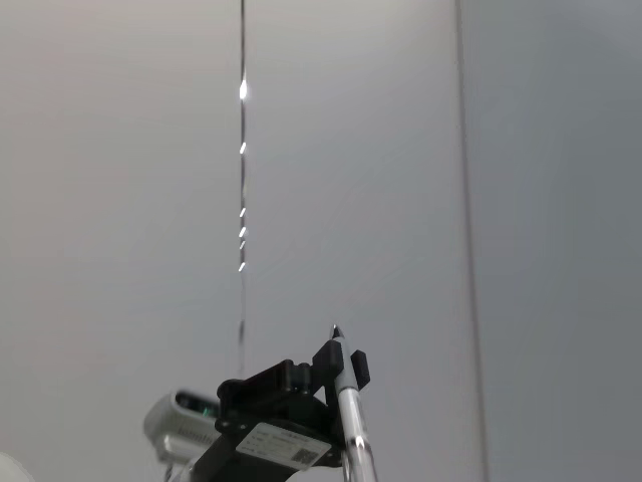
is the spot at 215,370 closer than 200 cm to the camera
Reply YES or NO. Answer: YES
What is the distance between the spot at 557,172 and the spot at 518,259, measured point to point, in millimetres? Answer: 133 mm
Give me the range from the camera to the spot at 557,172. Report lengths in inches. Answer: 30.1 in
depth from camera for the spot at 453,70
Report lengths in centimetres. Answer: 98.2 cm
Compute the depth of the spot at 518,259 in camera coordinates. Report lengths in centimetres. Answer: 83.2 cm
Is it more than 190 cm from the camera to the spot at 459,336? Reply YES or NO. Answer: NO
